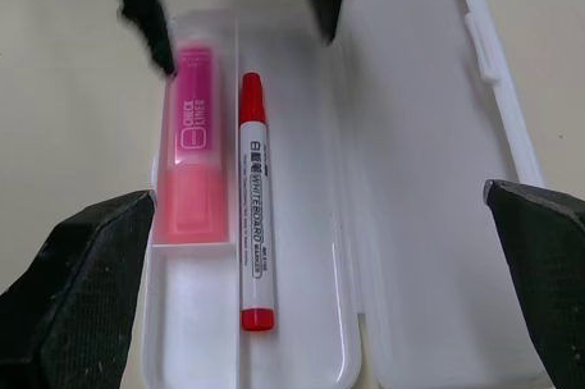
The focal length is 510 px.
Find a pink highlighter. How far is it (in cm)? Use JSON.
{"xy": [193, 175], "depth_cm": 22.7}
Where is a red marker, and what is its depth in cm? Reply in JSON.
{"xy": [256, 191], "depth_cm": 23.4}
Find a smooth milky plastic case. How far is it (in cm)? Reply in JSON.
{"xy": [396, 120], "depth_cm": 21.3}
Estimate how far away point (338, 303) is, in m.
0.213
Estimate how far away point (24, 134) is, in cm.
25.2
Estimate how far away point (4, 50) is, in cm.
27.6
